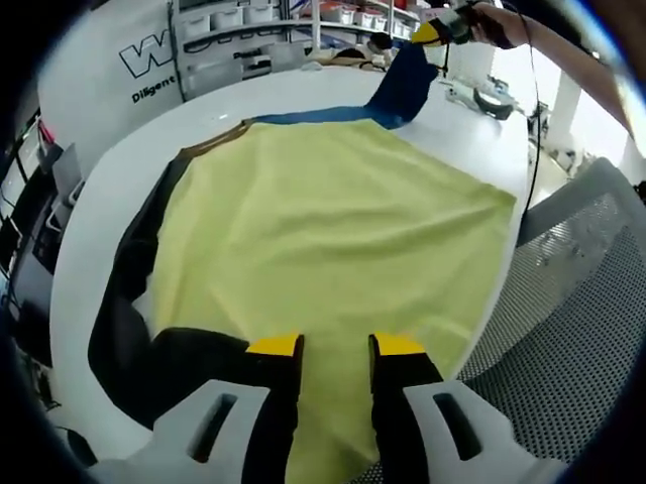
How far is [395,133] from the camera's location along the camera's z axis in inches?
11.69

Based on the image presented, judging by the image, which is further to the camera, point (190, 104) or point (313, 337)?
point (190, 104)

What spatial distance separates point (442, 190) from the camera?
0.206 m

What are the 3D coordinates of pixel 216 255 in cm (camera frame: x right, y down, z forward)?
(-8.9, 1.1, 15.4)

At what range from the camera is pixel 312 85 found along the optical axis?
548mm

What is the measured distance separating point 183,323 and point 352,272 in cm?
12.9

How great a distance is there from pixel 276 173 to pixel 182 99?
2.631 metres

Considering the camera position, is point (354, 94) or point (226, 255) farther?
point (354, 94)

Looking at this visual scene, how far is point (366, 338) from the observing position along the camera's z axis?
0.391 feet

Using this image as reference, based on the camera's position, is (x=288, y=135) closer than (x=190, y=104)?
Yes

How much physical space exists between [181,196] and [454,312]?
28.7cm

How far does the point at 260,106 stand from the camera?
41.1 cm

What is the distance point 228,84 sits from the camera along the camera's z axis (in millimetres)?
1341

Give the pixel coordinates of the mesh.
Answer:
[566,304]

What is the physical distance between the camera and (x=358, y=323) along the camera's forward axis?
0.125 m

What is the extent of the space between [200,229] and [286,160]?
126 millimetres

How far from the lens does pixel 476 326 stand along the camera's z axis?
4.65 inches

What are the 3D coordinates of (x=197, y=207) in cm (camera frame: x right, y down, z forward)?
(-13.2, -3.5, 18.5)
